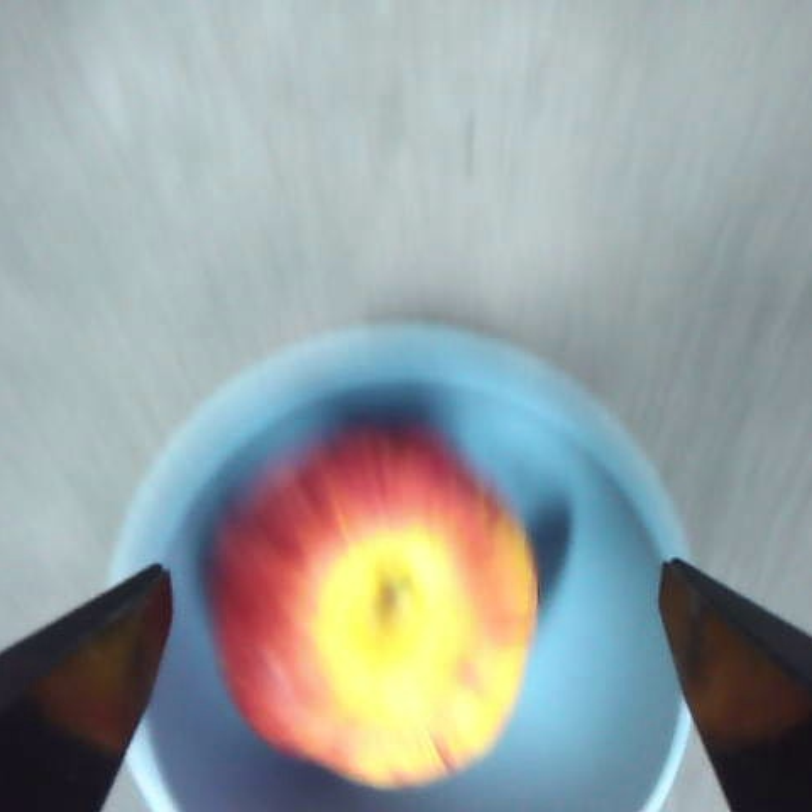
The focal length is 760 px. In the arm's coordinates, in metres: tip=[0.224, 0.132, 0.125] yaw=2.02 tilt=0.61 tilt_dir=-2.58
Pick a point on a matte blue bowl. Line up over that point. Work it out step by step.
Matte blue bowl: at (606, 713)
Spot straight below the gripper: (432, 587)
Gap right in the image ≈ 0.039 m
Gap up in the image ≈ -0.029 m
Image right, in the arm's axes = (cos(yaw), sin(yaw)) = (cos(2.02), sin(2.02)) = (-0.434, 0.901)
Image up, in the arm's axes = (-sin(yaw), cos(yaw)) = (-0.901, -0.434)
Move = gap right × image right + gap up × image up = 0.039 × (-0.434, 0.901) + (-0.029) × (-0.901, -0.434) = (0.009, 0.048) m
Target = tip + move = (0.224, 0.132) + (0.009, 0.048) = (0.233, 0.180) m
Length of the move = √(0.009² + 0.048²) = 0.049 m
Already lined up (within 0.02 m)? 0.049 ≥ 0.02, so no
